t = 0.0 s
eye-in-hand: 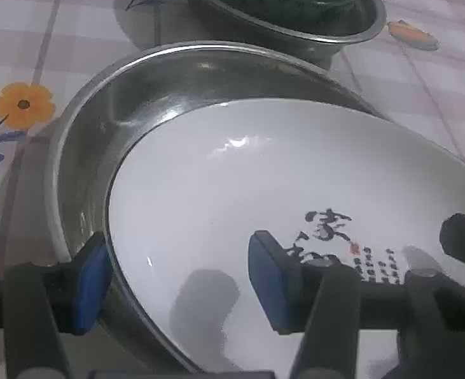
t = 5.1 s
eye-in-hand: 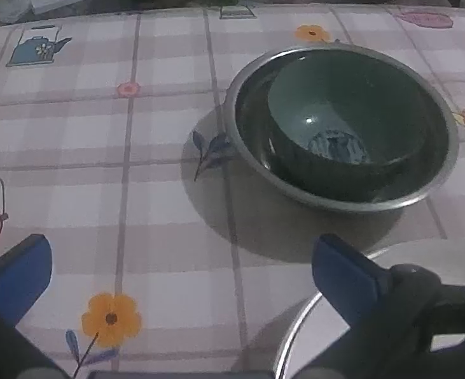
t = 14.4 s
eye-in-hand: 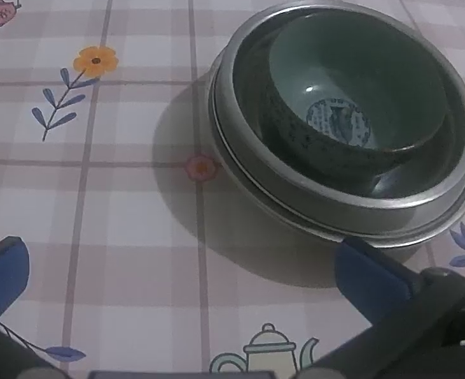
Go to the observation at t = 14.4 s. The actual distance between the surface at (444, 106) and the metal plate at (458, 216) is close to 7 cm.
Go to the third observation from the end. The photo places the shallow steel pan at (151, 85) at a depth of 23 cm.
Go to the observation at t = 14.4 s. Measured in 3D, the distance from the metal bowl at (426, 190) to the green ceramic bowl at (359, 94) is 11 cm.
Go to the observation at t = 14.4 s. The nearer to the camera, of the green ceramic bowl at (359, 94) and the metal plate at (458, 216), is the metal plate.
